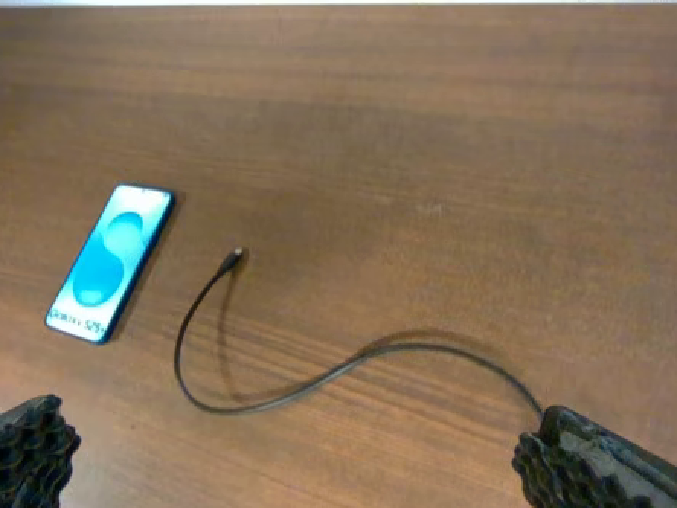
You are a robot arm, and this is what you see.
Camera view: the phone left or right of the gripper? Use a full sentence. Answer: With respect to the fingers, the phone is located on the left.
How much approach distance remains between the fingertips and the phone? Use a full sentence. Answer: The approach-axis offset between the TCP and the phone is 33.2 cm.
